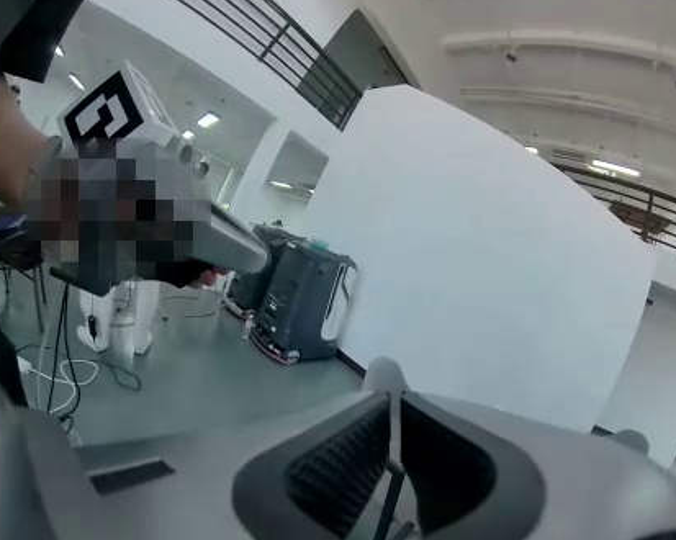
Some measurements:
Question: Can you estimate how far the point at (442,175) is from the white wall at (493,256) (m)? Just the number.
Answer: 0.97

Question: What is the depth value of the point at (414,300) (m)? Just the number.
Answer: 2.10

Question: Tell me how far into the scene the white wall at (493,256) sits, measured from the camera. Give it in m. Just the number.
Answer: 1.73

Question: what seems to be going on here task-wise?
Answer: someone seems to be holding or handling a gripper-like device with a black-and-white marker on it, though the exact task isn't clear.

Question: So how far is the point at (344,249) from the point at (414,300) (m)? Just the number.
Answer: 1.04

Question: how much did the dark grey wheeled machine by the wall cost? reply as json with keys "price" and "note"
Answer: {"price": null, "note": "can't tell the price from the photo"}

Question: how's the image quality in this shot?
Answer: it's a bit soft with wide-angle distortion, and a patch on the left is pixelated.

